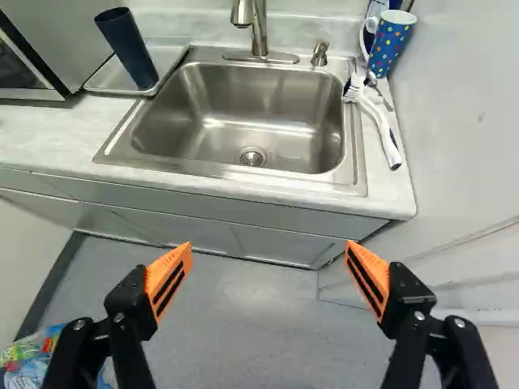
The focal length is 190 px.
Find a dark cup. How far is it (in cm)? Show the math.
Location: (130, 50)
Edges: (117, 54), (143, 41)
Span in the image = √((143 − 117)² + (54 − 41)²) = 29 px
Real span ≈ 7.7 cm
Distance from the camera = focal length × real span ÷ span in the image = 190 × 7.7 ÷ 29 = 50.4 cm
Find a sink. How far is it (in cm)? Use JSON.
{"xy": [231, 134], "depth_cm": 77.6}
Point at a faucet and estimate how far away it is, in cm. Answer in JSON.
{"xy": [258, 28], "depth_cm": 54.7}
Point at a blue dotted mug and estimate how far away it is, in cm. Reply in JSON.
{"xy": [391, 39], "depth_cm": 49.0}
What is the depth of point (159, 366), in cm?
95.5
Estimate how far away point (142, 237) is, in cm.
102.4
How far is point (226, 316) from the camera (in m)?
1.060
